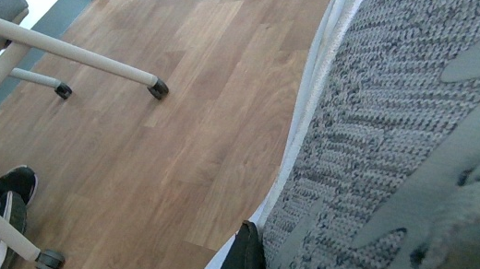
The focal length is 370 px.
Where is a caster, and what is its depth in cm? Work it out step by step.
Position in the image: (51, 260)
Opposite edges: (38, 256), (61, 267)
Size in the image = √((61 − 38)² + (267 − 256)²) = 25 px
Actual size ≈ 5.2 cm
Distance from the camera = focal length × actual size / size in the image = 370 × 5.2 / 25 = 77.0 cm
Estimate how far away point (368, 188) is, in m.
0.067
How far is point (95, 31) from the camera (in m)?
1.430
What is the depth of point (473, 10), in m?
0.067
